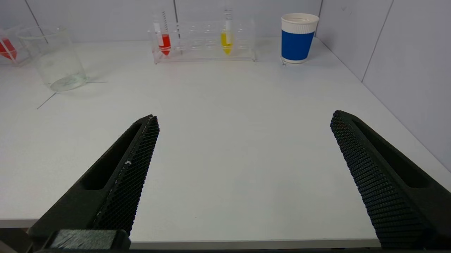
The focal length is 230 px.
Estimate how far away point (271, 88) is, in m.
0.430
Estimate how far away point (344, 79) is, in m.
0.454
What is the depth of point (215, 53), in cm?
54.0
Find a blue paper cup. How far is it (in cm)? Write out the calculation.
Position in the image: (300, 23)
Edge pixels: (281, 38), (312, 38)
Apparent size = 312 - 281 = 31 px
Physical size: about 6.4 cm
Depth = focal length * physical size / apparent size = 230 * 6.4 / 31 = 47.5 cm
